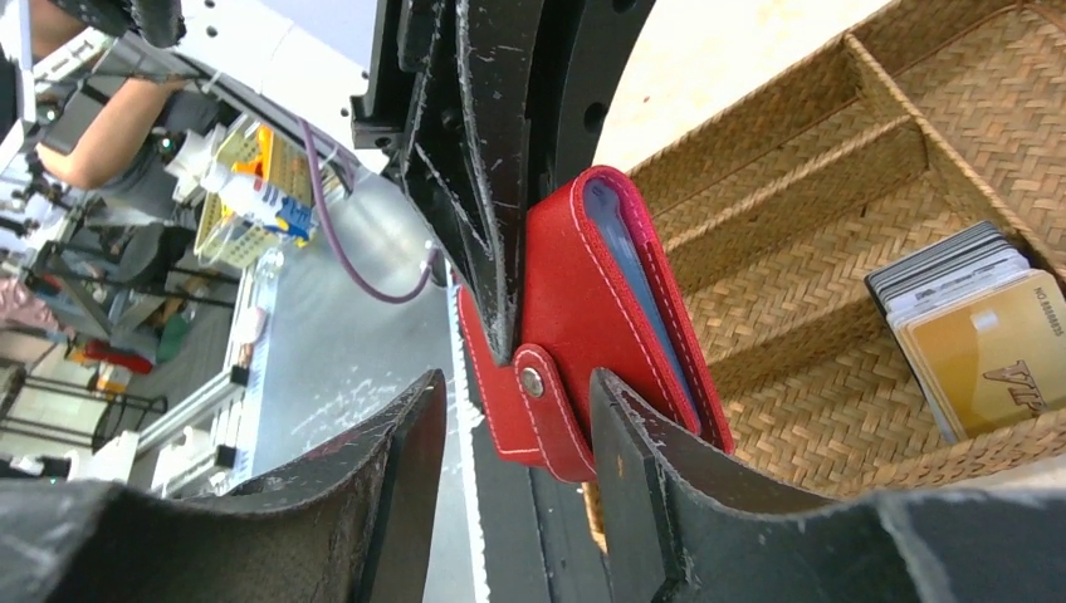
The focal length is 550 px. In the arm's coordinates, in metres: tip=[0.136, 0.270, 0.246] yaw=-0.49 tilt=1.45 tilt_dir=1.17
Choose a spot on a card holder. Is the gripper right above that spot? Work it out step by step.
Card holder: at (605, 314)
Going straight down, the gripper lands at: (552, 399)
Error right in the image ≈ 0.028 m
Error up in the image ≈ 0.011 m
Image right, in the arm's axes = (cos(yaw), sin(yaw)) = (cos(-0.49), sin(-0.49)) = (0.882, -0.471)
Image up, in the arm's axes = (-sin(yaw), cos(yaw)) = (0.471, 0.882)
Move = error right × image right + error up × image up = 0.028 × (0.882, -0.471) + 0.011 × (0.471, 0.882) = (0.030, -0.003) m
New position = tip + move = (0.136, 0.270) + (0.030, -0.003) = (0.166, 0.267) m
Length of the move = √(0.030² + (-0.003)²) = 0.030 m
Lined up (within 0.02 m)? 0.030 ≥ 0.02, so no
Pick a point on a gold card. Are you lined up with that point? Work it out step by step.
Gold card: at (986, 346)
Going straight down, the gripper lands at: (552, 399)
Error right in the image ≈ 0.125 m
Error up in the image ≈ 0.048 m
Image right, in the arm's axes = (cos(yaw), sin(yaw)) = (cos(-0.49), sin(-0.49)) = (0.882, -0.471)
Image up, in the arm's axes = (-sin(yaw), cos(yaw)) = (0.471, 0.882)
Move = error right × image right + error up × image up = 0.125 × (0.882, -0.471) + 0.048 × (0.471, 0.882) = (0.133, -0.017) m
New position = tip + move = (0.136, 0.270) + (0.133, -0.017) = (0.269, 0.253) m
Length of the move = √(0.133² + (-0.017)²) = 0.134 m
Lined up (within 0.02 m)? 0.134 ≥ 0.02, so no
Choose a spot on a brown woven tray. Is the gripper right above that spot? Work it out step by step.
Brown woven tray: at (898, 143)
Going straight down, the gripper lands at: (552, 399)
Error right in the image ≈ 0.131 m
Error up in the image ≈ 0.179 m
Image right, in the arm's axes = (cos(yaw), sin(yaw)) = (cos(-0.49), sin(-0.49)) = (0.882, -0.471)
Image up, in the arm's axes = (-sin(yaw), cos(yaw)) = (0.471, 0.882)
Move = error right × image right + error up × image up = 0.131 × (0.882, -0.471) + 0.179 × (0.471, 0.882) = (0.200, 0.096) m
New position = tip + move = (0.136, 0.270) + (0.200, 0.096) = (0.336, 0.366) m
Length of the move = √(0.200² + 0.096²) = 0.222 m
Lined up (within 0.02 m)? 0.222 ≥ 0.02, so no
